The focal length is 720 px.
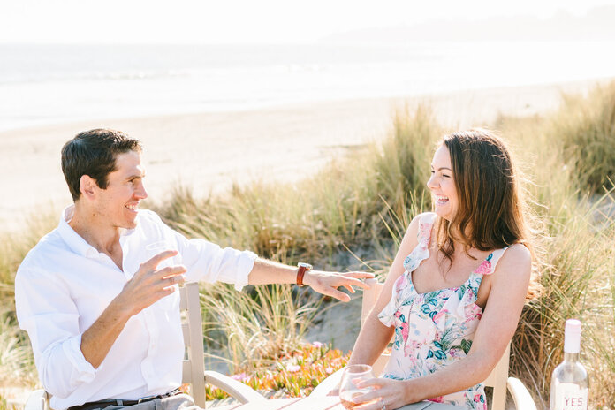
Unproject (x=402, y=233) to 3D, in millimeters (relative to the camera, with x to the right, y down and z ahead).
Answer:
(682, 206, 5111)

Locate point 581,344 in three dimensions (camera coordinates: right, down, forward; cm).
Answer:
(136, 69, 352)

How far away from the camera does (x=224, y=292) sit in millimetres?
5114

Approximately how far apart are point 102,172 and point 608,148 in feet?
19.1

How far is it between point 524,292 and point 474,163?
0.49m

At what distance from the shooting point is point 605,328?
351 centimetres

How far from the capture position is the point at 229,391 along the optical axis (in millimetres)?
2702

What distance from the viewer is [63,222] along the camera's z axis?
2.77 m

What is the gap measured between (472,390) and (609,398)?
118 centimetres

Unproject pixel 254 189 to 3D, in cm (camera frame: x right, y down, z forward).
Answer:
(-46, -14, 641)

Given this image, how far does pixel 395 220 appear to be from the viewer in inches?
220

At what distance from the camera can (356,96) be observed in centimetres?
2852

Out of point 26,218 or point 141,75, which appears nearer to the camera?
point 26,218

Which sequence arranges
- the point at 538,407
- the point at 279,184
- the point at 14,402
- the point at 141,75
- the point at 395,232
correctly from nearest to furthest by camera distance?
the point at 538,407 → the point at 14,402 → the point at 395,232 → the point at 279,184 → the point at 141,75

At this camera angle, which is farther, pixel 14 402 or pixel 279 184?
pixel 279 184

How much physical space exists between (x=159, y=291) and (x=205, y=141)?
14.3 m

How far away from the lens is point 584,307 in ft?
12.0

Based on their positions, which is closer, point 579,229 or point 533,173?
point 579,229

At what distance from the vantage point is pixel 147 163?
13.5 meters

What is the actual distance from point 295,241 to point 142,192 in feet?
10.5

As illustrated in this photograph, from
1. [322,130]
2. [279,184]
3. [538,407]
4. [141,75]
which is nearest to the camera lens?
[538,407]

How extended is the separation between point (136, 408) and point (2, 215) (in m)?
8.17

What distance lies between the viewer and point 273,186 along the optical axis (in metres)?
6.82
